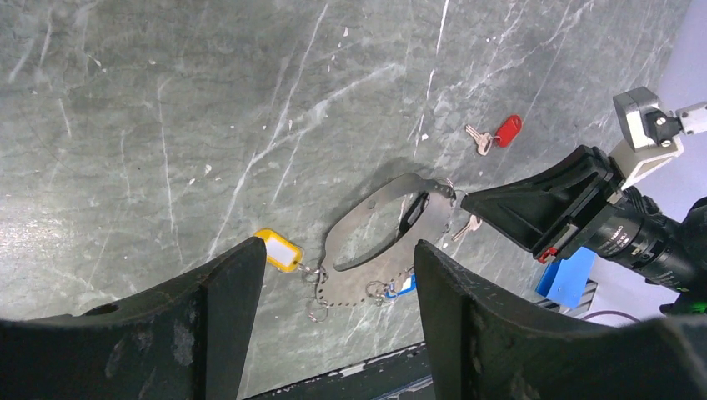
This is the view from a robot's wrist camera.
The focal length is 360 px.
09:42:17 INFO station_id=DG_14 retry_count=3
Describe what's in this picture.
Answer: A wrist or gripper camera looks down at a grey, marble-veined surface with a flat metal piece, keys and coloured tags on it, while a black robot gripper reaches in from the right.
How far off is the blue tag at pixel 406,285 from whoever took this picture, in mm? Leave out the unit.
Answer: 406
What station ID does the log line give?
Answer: DG_14
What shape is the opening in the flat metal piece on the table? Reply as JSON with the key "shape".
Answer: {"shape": "elongated oval"}
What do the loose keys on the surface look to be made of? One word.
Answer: Metal
